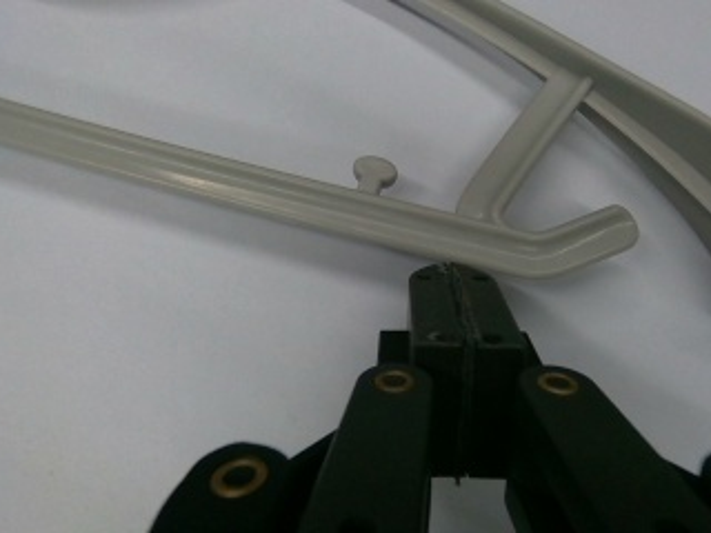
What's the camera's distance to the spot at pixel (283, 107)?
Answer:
That's 13.8 cm.
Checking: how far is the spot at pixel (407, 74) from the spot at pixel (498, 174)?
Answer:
They're about 4.8 cm apart.
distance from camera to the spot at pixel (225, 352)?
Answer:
Maybe 12.0 cm.
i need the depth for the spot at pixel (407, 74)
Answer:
Depth: 13.9 cm.
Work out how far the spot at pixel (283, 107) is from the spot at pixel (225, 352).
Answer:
6.9 cm
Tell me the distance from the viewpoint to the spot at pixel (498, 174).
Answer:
The camera is 11.1 cm from the spot at pixel (498, 174).
